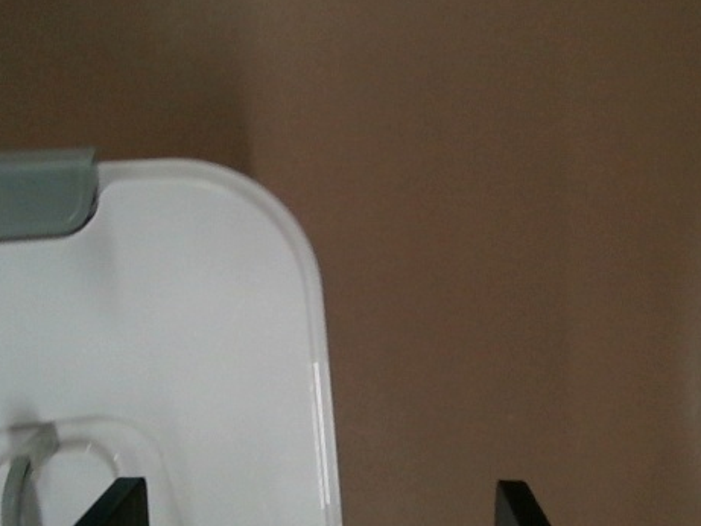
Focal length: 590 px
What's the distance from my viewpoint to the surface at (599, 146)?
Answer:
around 17.5 in
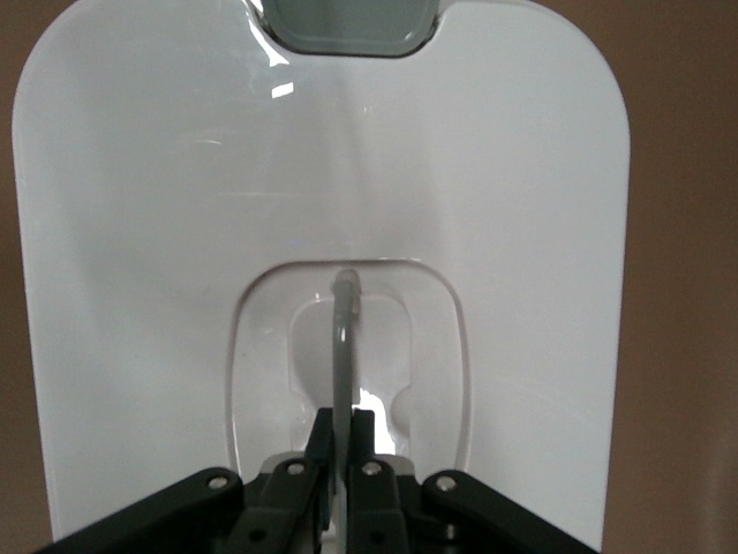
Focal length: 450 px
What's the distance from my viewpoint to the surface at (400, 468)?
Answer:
around 4.9 in
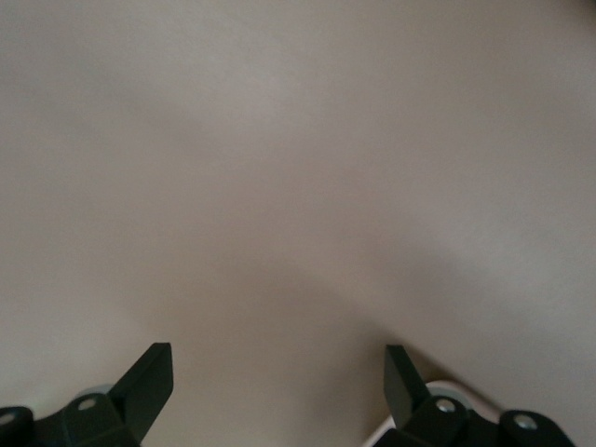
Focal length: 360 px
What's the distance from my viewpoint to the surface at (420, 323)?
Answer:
around 19.6 in
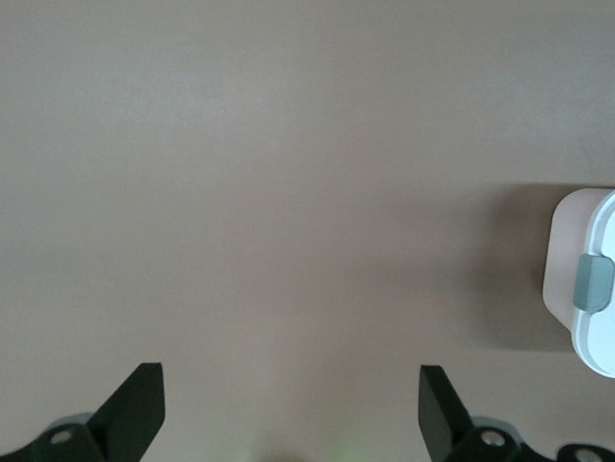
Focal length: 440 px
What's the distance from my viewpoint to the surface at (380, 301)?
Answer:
around 26.0 in
